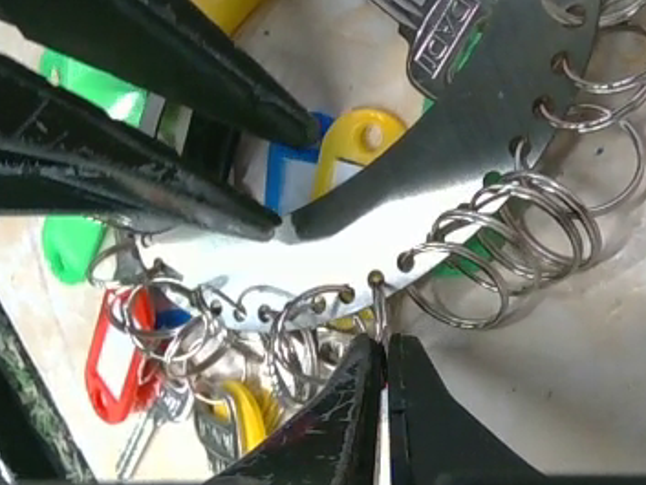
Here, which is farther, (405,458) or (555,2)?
(555,2)

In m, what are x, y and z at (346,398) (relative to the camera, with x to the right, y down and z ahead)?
(0.004, 0.023, 0.105)

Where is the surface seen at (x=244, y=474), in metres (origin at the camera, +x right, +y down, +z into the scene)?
(-0.008, 0.025, 0.079)

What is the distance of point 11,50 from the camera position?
0.245m

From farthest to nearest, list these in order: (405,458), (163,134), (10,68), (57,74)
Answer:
1. (57,74)
2. (163,134)
3. (10,68)
4. (405,458)

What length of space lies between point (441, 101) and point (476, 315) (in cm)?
4.4

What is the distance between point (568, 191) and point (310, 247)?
0.059 meters

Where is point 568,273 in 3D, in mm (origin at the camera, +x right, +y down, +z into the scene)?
(46, 6, 130)

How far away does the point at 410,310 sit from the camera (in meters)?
0.154

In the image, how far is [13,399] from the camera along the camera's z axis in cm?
28.8

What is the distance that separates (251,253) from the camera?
170 mm

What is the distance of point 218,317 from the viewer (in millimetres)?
178

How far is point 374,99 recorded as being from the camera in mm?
157

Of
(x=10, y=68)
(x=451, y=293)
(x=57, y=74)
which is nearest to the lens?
(x=10, y=68)

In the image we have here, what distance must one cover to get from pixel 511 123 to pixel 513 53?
0.50 inches

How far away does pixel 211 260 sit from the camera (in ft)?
0.586

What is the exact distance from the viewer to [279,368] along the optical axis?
0.565 ft

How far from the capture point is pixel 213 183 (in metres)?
0.143

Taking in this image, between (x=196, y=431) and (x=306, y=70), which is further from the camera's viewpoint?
(x=196, y=431)

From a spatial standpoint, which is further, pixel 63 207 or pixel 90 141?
pixel 63 207

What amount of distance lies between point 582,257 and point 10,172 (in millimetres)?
110

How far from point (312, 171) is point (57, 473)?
18.0 centimetres
